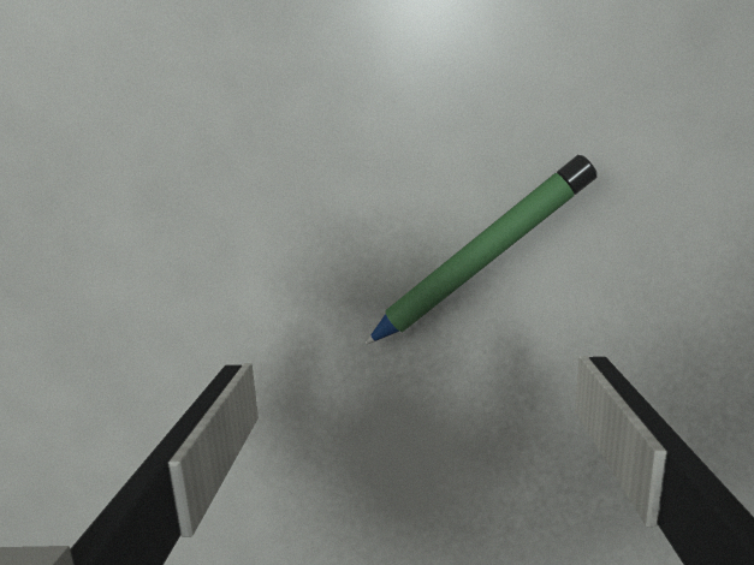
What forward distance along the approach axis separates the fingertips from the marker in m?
approx. 0.08 m
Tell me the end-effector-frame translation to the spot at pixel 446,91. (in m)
right 0.01 m, up 0.08 m, forward 0.09 m
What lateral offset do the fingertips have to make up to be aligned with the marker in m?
right 0.03 m
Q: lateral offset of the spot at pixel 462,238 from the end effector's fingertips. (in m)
right 0.02 m
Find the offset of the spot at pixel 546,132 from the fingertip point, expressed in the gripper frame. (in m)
right 0.05 m, up 0.07 m, forward 0.09 m
